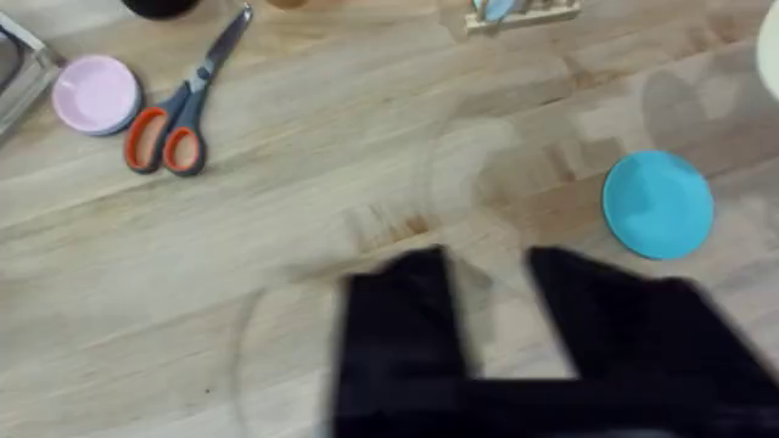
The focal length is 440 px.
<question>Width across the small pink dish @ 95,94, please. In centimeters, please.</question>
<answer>About 8.6 cm.</answer>
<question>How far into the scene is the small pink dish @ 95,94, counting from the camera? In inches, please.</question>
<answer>About 17.5 in.</answer>
